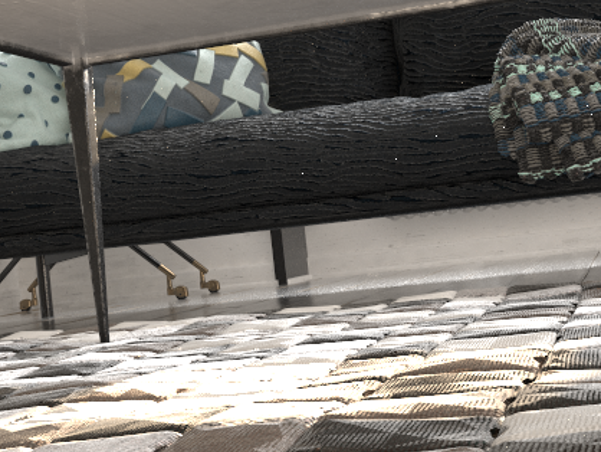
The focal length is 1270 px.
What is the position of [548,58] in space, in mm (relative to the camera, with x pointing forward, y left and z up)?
(2485, -484, 327)

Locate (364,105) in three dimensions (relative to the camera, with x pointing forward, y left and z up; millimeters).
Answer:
(2546, -128, 241)

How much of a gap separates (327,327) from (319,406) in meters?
0.88

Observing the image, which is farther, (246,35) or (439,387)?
(246,35)

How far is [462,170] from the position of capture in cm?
237

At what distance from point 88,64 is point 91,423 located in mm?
1131

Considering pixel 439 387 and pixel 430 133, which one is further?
pixel 430 133

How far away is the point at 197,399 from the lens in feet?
3.43

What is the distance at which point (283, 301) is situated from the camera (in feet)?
9.87

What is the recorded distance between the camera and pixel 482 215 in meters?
4.35

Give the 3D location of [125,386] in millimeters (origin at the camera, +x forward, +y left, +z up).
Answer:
(1152, 158, -145)

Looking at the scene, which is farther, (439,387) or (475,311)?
(475,311)

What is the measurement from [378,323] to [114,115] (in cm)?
122

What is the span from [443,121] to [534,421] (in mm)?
1697

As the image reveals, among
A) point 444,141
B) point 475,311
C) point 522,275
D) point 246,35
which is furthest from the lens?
point 522,275

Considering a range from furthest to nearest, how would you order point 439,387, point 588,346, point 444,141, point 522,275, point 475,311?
point 522,275 > point 444,141 > point 475,311 > point 588,346 > point 439,387

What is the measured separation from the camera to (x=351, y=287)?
3.43 metres

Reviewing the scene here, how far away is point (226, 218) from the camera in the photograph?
2.50m

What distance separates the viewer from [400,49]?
3066mm

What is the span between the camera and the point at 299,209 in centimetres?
246

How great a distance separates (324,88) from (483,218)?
1.47 meters

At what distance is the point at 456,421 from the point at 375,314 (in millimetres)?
1110

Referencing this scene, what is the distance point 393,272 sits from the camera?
13.8 feet
